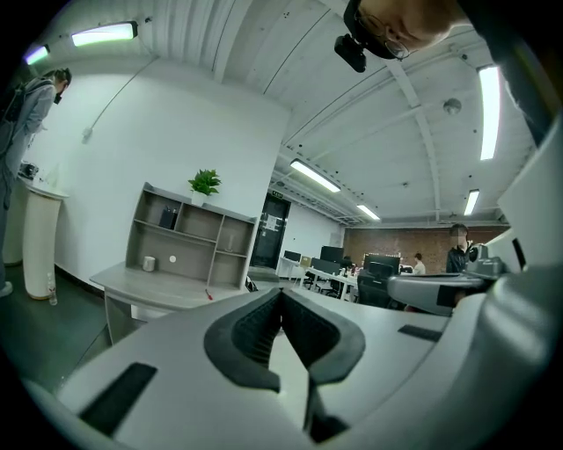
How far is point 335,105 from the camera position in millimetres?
1233

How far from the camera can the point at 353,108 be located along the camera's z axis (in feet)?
3.941

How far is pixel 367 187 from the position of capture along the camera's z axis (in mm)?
2818

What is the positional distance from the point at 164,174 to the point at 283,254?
12.521 ft

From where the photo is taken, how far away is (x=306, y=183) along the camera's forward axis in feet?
10.785

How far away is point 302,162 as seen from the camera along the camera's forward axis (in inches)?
77.03

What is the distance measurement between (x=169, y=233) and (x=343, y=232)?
5.832 metres

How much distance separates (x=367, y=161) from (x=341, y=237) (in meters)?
3.983

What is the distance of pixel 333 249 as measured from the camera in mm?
2731

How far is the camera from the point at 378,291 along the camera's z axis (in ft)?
4.035

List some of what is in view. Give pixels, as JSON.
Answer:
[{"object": "desk", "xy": [149, 286]}]

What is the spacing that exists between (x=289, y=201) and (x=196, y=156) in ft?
12.035

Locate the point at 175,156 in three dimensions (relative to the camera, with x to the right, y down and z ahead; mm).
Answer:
(-847, -554, 838)

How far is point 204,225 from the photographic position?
3.169ft

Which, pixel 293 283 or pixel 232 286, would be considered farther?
pixel 293 283

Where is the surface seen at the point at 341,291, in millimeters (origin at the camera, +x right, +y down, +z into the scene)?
(1428, 1569, 2771)

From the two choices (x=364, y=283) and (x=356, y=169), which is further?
(x=356, y=169)

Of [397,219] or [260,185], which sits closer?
[260,185]
